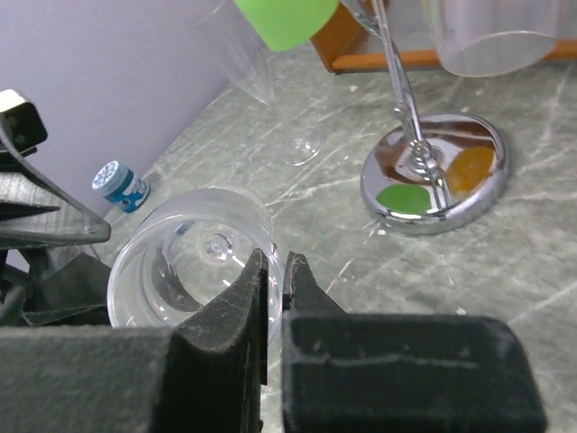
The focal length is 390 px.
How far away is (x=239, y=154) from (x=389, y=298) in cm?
35.4

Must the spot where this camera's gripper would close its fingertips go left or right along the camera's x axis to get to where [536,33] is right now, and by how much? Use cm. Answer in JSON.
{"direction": "right", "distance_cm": 12.0}

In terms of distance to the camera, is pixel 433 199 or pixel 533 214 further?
pixel 433 199

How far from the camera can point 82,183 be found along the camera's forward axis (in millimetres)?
710

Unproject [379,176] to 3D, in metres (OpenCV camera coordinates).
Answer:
(0.095, -0.042, 0.408)

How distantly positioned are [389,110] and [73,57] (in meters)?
0.51

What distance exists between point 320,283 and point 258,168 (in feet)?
0.76

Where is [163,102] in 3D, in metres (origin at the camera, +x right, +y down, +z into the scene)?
(-0.236, -0.216, 0.743)

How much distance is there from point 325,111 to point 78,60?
1.377 feet

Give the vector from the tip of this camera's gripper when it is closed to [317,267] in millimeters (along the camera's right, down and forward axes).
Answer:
(33, 35, 257)

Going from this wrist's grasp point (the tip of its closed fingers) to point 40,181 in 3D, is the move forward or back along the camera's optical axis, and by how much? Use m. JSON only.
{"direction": "forward", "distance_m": 0.088}

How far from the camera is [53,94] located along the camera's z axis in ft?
2.10

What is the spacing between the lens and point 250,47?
418 millimetres

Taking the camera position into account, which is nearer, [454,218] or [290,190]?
[454,218]

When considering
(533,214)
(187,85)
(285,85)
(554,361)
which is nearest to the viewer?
(554,361)

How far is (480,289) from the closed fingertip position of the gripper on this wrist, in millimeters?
227

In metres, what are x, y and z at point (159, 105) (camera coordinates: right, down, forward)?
(-0.244, -0.209, 0.742)

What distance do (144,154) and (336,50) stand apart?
411mm

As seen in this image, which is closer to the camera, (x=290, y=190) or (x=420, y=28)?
(x=290, y=190)

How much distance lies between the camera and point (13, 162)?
24.1 cm

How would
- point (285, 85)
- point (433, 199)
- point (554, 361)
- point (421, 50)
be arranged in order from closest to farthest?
1. point (554, 361)
2. point (433, 199)
3. point (421, 50)
4. point (285, 85)

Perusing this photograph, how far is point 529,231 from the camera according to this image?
12.39 inches

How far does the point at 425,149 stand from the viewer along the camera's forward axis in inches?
14.65

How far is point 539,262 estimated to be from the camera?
0.30m

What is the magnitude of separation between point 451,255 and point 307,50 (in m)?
0.49

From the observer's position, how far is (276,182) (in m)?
0.52

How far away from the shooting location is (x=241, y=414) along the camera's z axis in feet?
0.21
